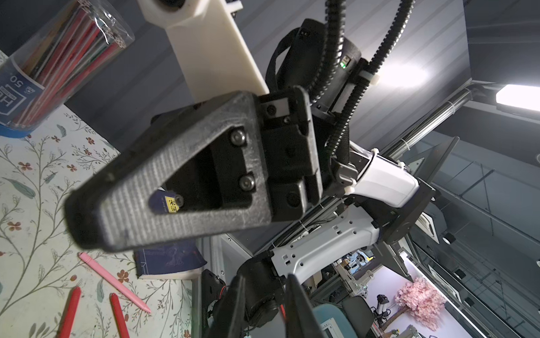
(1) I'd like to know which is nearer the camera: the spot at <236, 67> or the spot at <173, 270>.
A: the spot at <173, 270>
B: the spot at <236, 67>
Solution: B
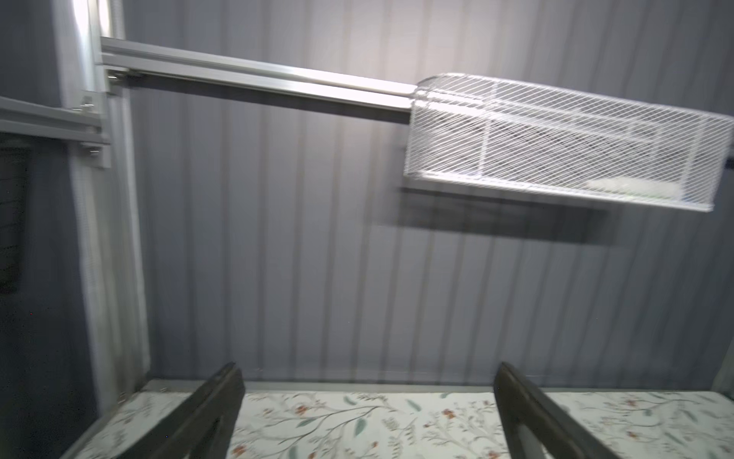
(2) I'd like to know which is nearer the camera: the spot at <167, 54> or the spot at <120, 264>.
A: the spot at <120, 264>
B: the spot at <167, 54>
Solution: B
